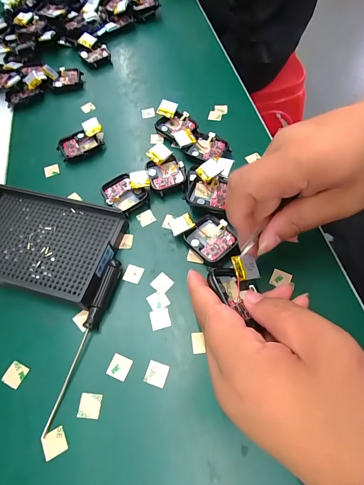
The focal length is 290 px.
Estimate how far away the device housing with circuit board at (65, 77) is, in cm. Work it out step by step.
Edges: (52, 82), (83, 82)
Physical size across the line of sight: about 4.2 cm
Size in the image = 83 - 52 = 31 px
Distance = focal length * physical size / size in the image = 290 * 4.2 / 31 = 39.3 cm
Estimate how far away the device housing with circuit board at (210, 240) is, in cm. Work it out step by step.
Edges: (196, 254), (228, 224)
Physical size across the line of sight: about 3.9 cm
Size in the image = sqrt((228 - 196)^2 + (254 - 224)^2) = 44 px
Distance = focal length * physical size / size in the image = 290 * 3.9 / 44 = 25.7 cm
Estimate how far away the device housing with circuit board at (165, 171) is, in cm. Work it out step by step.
Edges: (149, 178), (184, 167)
Physical size across the line of sight: about 3.9 cm
Size in the image = sqrt((184 - 149)^2 + (178 - 167)^2) = 37 px
Distance = focal length * physical size / size in the image = 290 * 3.9 / 37 = 30.6 cm
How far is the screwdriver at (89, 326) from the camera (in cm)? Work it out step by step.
Edges: (115, 259), (44, 437)
Physical size across the line of sight: about 14.8 cm
Size in the image = sqrt((115 - 44)^2 + (437 - 259)^2) = 192 px
Distance = focal length * physical size / size in the image = 290 * 14.8 / 192 = 22.4 cm
